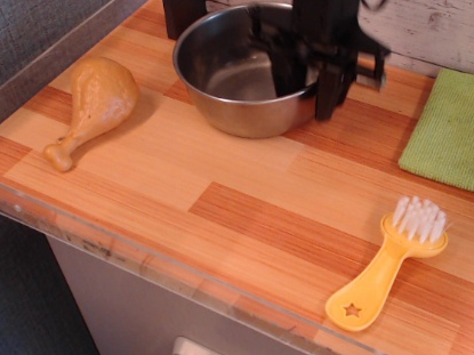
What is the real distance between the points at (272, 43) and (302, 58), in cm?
2.3
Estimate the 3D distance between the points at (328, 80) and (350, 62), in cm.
1.9
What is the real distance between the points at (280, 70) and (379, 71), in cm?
6.9
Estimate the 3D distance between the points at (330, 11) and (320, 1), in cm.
0.9
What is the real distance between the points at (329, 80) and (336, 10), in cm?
4.7
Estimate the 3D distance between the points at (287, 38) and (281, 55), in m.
0.012
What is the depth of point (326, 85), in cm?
46.0
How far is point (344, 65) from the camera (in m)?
0.447
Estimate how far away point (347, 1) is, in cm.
44.5
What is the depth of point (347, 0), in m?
0.444
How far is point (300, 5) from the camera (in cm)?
43.3
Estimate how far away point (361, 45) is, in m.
0.440
